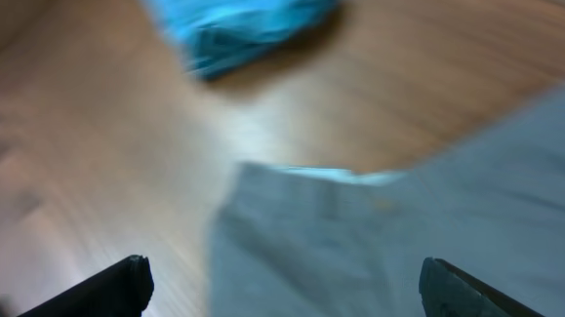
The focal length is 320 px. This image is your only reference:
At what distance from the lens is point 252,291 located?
1.147ft

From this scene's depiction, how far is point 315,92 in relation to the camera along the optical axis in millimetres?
417

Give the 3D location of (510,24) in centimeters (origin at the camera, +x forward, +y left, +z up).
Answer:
(39.1, -28.8, 16.9)

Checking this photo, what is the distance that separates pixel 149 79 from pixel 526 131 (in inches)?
19.79

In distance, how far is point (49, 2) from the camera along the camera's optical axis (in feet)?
1.995

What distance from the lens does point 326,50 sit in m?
0.436

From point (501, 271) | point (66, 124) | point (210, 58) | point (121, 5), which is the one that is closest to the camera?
point (501, 271)

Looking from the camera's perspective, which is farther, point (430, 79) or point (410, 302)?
point (430, 79)

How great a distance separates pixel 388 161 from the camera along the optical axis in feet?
1.203

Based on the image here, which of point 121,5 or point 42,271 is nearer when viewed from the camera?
point 42,271

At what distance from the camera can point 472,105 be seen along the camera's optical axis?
36.7 centimetres

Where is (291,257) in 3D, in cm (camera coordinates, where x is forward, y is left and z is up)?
(35.3, -1.0, -11.1)

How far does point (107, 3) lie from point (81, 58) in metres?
0.119

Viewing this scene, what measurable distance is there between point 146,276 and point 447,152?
349mm

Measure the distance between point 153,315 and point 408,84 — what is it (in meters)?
0.411

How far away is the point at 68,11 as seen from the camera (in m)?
0.586

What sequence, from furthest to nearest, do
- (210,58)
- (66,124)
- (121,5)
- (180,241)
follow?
1. (121,5)
2. (66,124)
3. (210,58)
4. (180,241)

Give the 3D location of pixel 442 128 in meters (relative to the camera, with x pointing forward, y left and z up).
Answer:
(0.366, -0.187, 0.035)

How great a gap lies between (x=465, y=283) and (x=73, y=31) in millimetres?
691

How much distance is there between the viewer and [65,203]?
1.446 feet

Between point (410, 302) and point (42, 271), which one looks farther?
point (42, 271)

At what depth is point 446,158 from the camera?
0.354 meters

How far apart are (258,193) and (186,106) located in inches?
6.75
